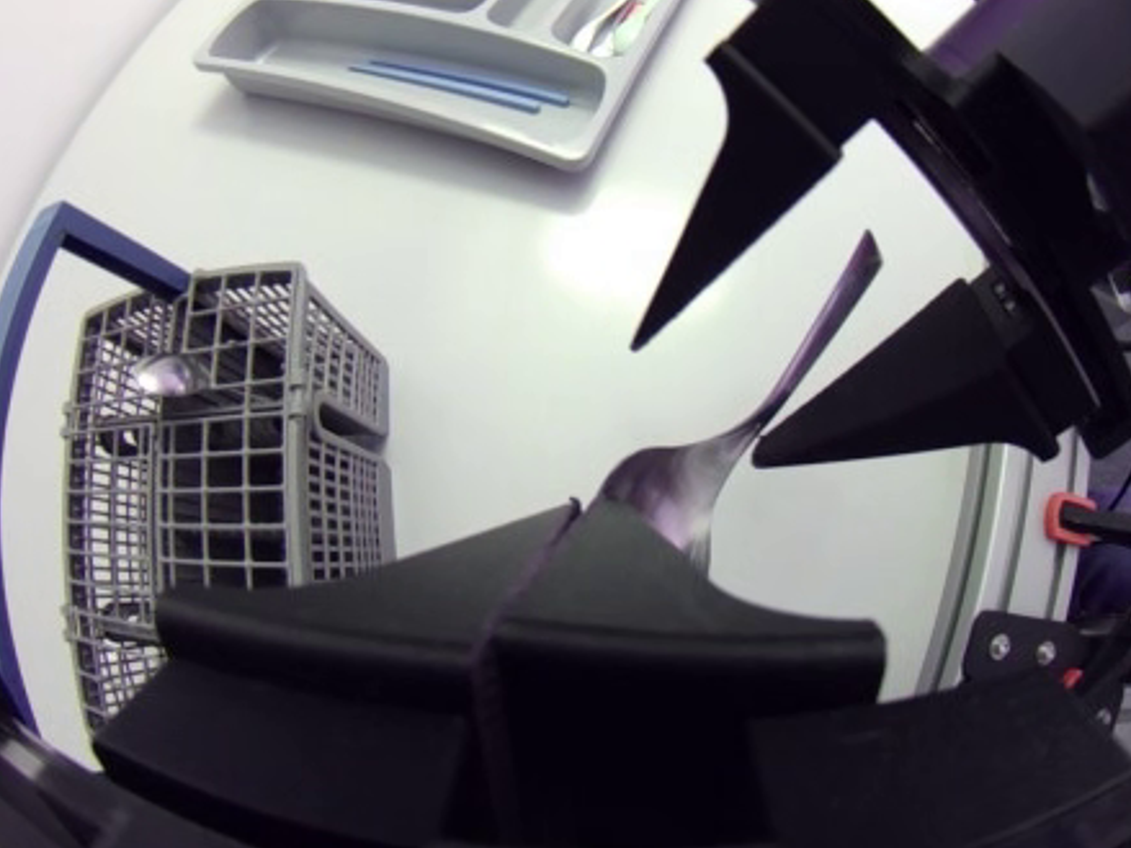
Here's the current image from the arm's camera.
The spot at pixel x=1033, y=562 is 4 centimetres above the table.
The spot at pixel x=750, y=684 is 27 centimetres above the table.
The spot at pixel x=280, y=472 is 11 centimetres above the table.
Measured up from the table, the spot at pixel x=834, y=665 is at 27 centimetres.
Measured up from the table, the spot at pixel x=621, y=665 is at 27 centimetres.
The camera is 31 centimetres above the table.
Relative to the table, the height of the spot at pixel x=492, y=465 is 0 centimetres.
